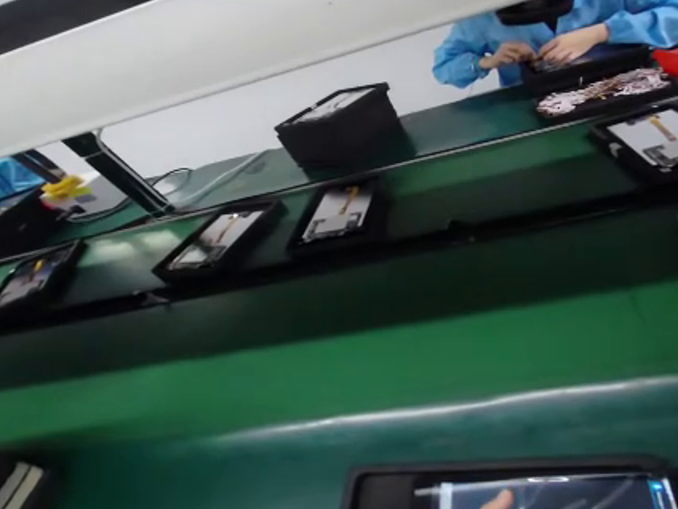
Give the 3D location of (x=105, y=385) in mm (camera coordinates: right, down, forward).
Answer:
(-280, 211, 710)

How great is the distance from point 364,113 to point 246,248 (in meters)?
0.45

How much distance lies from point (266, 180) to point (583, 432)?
0.91 metres

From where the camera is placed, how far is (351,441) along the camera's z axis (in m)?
0.49

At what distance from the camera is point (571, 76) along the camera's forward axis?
3.166ft

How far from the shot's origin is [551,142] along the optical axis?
0.77 meters

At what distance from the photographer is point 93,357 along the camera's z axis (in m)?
0.79

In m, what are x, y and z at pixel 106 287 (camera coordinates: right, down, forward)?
(-0.414, 0.072, 1.023)

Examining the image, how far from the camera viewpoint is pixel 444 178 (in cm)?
80.6

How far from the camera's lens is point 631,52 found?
916 mm

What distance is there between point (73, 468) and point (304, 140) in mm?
754

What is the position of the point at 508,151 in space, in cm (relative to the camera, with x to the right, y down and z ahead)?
(29.4, -23.8, 80.6)

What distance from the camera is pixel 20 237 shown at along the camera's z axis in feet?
4.70

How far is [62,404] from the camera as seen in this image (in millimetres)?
714

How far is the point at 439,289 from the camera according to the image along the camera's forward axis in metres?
0.58
